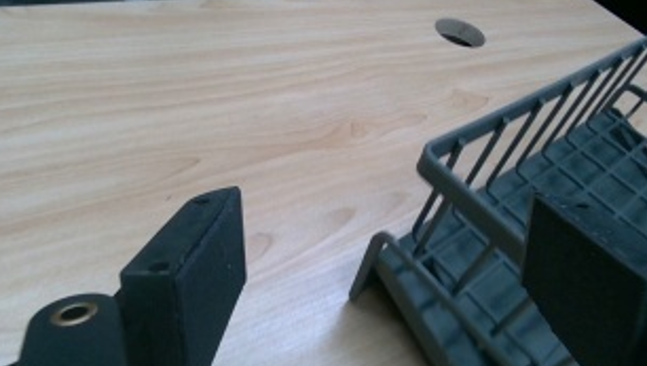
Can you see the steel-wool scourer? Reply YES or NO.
NO
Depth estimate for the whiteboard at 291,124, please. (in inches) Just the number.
not in frame
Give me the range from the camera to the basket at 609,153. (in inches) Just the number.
11.1
